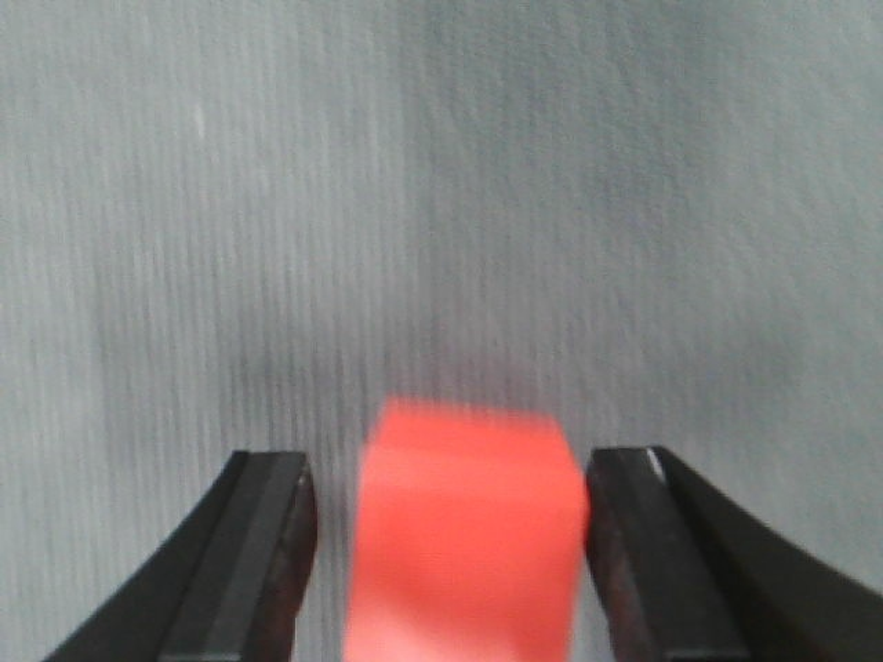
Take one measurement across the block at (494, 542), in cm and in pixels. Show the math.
Physical size ≈ 3.3 cm
Edges: (355, 529), (579, 550)
Size in the image = √((579 - 355)² + (550 - 529)²) = 225 px
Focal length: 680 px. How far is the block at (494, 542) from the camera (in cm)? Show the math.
Distance = focal length × physical size / size in the image = 680 × 3.3 / 225 = 10.0 cm
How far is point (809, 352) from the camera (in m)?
0.127
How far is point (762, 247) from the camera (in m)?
0.126
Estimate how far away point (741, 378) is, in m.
0.128
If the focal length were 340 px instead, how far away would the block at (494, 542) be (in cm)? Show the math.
Distance = focal length × physical size / size in the image = 340 × 3.3 / 225 = 5.0 cm
